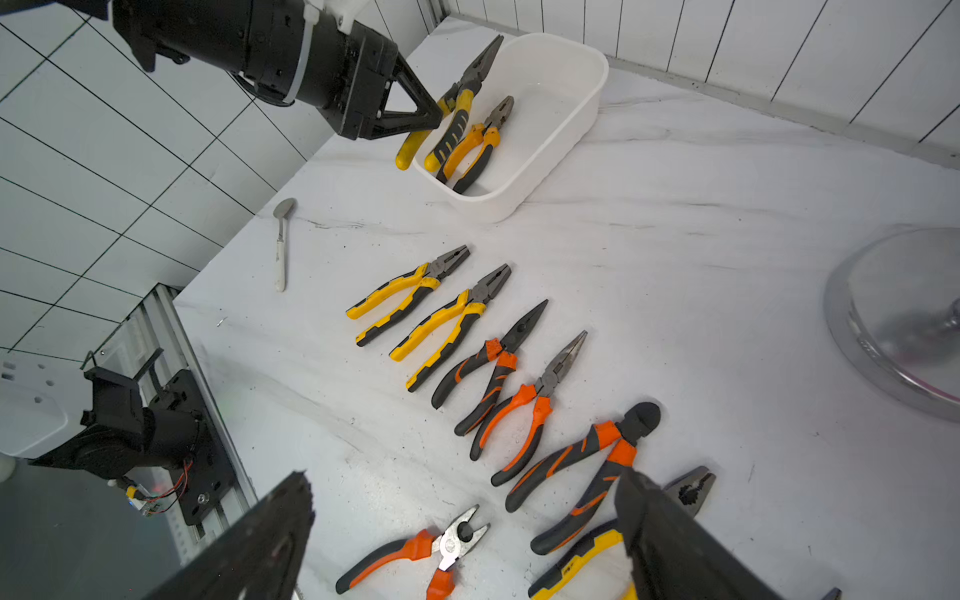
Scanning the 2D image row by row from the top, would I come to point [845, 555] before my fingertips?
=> no
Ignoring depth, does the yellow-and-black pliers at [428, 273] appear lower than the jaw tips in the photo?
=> no
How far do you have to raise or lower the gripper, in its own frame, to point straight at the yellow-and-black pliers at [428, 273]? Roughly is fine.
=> down by 7 cm
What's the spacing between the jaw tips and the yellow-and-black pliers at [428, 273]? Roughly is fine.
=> approx 34 cm
